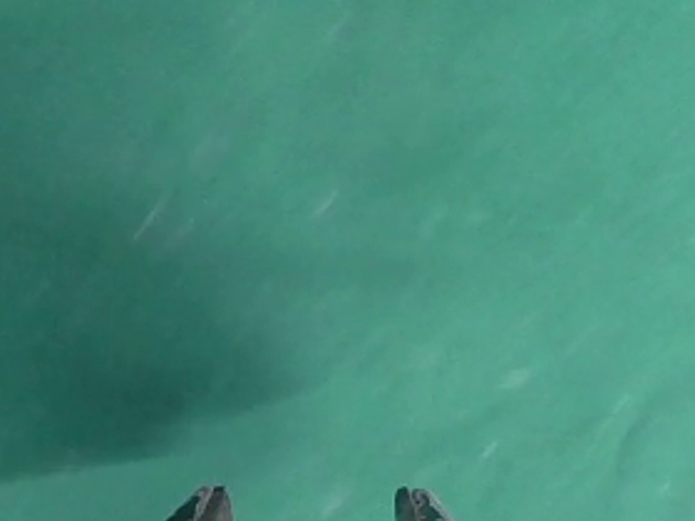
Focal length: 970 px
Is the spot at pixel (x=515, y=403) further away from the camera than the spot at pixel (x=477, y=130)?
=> Yes
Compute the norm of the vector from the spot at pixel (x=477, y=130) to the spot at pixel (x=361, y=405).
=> roughly 5.5 centimeters
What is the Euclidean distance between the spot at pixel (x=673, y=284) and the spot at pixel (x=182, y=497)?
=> Around 10.7 centimeters, point to point.
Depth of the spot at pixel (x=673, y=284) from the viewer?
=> The camera is 19.8 centimeters from the spot at pixel (x=673, y=284).
